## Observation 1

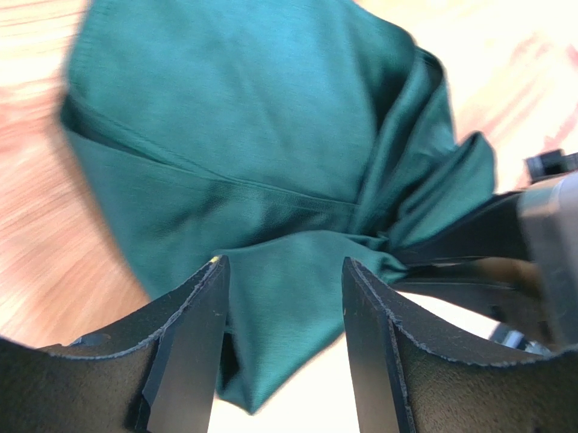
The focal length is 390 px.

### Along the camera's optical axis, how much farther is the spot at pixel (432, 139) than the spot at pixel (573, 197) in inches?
7.0 inches

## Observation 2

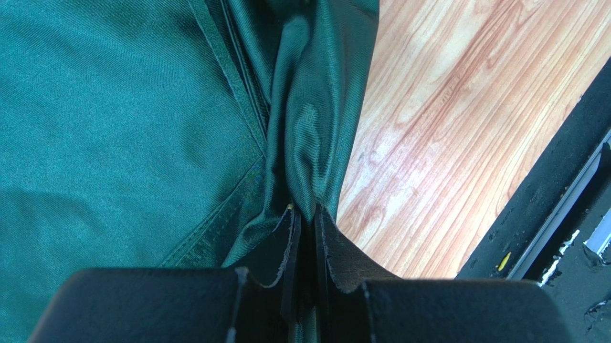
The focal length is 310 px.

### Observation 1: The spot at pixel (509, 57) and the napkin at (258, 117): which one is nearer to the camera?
the napkin at (258, 117)

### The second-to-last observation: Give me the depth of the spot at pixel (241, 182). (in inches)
7.8 inches

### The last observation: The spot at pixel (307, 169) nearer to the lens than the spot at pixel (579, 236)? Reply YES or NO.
YES

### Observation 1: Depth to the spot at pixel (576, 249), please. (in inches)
3.1 inches

